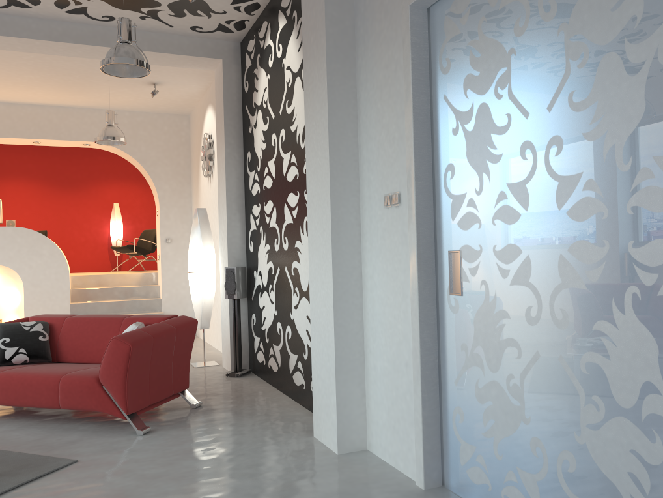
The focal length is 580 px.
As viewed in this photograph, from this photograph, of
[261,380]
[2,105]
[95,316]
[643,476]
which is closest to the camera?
[643,476]

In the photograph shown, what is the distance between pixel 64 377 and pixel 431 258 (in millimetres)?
2844

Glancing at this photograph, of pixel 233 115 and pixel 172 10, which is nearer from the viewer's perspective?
pixel 172 10

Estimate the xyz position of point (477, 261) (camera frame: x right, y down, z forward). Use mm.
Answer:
(674, 56, 2663)

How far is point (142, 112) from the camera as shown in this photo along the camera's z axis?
893 centimetres

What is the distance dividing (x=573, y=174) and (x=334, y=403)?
80.4 inches

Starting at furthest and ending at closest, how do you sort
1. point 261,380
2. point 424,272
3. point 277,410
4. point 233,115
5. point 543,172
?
point 233,115, point 261,380, point 277,410, point 424,272, point 543,172

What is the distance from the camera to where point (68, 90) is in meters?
7.71

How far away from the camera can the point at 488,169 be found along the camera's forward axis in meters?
2.58

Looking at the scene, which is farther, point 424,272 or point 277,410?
point 277,410

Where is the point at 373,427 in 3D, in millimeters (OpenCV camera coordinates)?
(253, 1074, 3481)

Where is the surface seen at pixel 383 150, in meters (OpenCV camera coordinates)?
(0.29, -0.56, 3.29)

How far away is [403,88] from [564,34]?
1.04 meters

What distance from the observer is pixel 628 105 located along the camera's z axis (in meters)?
1.91

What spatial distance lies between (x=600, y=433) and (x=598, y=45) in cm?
136

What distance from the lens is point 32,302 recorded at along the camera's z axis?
8.29 m

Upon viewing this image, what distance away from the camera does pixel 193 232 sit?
21.5 ft

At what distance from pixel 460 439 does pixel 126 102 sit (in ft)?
23.9

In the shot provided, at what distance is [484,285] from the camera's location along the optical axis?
262 centimetres

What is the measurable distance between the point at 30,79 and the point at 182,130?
2408 mm

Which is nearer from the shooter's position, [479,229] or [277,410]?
[479,229]

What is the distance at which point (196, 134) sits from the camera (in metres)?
8.70

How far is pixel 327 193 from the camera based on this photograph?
3.53 m
